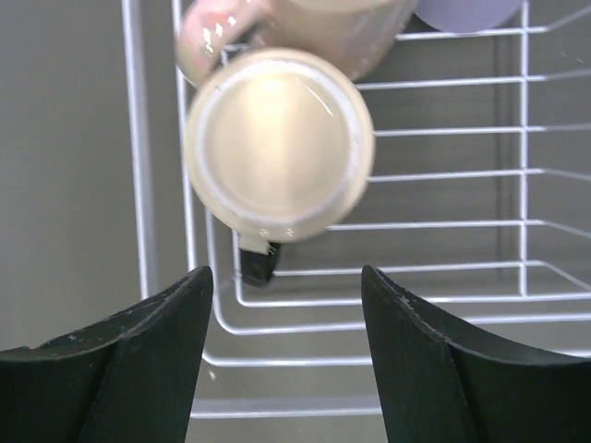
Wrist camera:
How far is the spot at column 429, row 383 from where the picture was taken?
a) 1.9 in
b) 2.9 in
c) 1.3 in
b
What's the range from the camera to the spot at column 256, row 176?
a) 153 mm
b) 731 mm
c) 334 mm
a
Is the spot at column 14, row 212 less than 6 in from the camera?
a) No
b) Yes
a
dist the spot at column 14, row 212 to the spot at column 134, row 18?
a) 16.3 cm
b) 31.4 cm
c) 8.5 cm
a
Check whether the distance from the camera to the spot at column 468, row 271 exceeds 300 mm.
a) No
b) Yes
a
